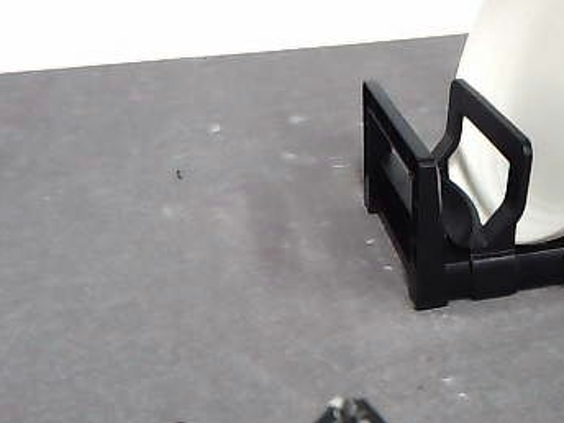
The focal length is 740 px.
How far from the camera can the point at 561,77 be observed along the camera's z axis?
0.407m

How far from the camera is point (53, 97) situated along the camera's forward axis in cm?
68.3

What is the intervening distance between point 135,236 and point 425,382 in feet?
0.678

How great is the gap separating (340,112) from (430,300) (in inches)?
11.10

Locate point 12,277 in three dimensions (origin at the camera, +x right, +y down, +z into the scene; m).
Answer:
(-0.144, 0.036, 0.414)

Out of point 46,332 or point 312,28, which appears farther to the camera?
point 312,28

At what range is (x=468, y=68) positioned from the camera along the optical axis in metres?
0.462

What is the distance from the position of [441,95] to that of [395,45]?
162 mm

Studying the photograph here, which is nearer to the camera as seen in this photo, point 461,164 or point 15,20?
point 461,164

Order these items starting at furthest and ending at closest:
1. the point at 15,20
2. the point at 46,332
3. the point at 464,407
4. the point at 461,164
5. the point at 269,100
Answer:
the point at 15,20
the point at 269,100
the point at 461,164
the point at 46,332
the point at 464,407

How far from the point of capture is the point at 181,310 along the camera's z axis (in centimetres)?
37.4

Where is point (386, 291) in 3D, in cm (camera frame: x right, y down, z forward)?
(5.3, 4.1, 37.7)

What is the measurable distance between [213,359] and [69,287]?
106 mm

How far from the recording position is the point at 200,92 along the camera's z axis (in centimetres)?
67.3

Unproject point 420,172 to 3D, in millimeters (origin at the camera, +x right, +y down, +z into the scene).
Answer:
(62, -17, 329)

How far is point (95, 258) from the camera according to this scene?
426mm

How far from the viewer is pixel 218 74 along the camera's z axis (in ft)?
2.361

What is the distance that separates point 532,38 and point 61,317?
30.5cm

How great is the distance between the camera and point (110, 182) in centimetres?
51.7

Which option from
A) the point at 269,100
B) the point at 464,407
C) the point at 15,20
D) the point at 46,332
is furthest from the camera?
the point at 15,20

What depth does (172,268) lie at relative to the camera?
1.349 feet

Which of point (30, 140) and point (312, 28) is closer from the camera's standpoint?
point (30, 140)

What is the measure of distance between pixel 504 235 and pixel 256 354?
136mm
